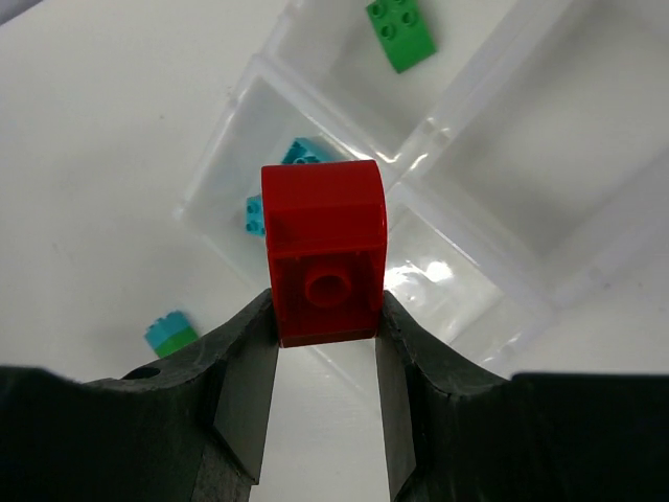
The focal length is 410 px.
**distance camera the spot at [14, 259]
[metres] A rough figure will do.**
0.53 m

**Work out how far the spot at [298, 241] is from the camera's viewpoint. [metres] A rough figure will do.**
0.11 m

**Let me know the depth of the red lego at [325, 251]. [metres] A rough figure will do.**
0.11 m

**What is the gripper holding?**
A red toy brick

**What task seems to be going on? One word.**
Sorting

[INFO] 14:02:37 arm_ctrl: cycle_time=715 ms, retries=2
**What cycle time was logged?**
The logged cycle time was 715 ms.

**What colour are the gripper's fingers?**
Black

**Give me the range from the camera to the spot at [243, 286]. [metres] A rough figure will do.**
0.40 m

